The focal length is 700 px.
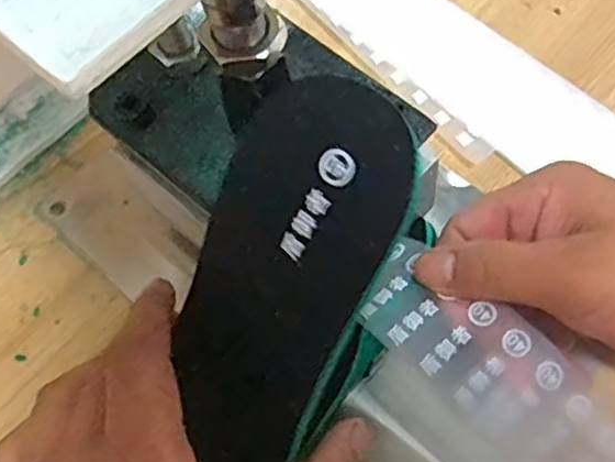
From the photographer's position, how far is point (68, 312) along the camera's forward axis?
319 mm

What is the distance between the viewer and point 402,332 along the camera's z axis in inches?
9.87

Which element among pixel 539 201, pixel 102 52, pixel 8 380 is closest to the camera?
pixel 102 52

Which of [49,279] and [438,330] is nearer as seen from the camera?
[438,330]

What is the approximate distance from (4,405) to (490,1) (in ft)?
1.01

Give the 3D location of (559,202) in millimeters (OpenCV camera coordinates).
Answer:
(89, -10, 243)

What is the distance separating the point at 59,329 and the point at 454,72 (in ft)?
0.73

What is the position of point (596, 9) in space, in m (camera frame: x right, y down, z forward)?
(0.155, -0.118, 0.370)

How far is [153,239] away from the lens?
327 mm

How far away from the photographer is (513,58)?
14.12 inches

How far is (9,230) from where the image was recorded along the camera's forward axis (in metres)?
0.34

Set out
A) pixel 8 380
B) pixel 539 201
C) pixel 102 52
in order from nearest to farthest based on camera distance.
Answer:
pixel 102 52 → pixel 539 201 → pixel 8 380

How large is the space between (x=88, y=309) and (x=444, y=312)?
0.527ft

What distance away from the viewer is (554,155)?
330mm

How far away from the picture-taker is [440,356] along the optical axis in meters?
0.24

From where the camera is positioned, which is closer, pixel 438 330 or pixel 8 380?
pixel 438 330

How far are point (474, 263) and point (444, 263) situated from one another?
0.01 m

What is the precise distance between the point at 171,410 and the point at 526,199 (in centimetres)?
14.3

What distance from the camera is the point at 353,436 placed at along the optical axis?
0.754ft

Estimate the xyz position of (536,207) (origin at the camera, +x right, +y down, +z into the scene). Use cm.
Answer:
(8.3, -0.8, 24.9)

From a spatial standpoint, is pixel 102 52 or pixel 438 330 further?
pixel 438 330

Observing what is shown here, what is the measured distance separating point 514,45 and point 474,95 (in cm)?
4.1

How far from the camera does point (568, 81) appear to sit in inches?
13.69
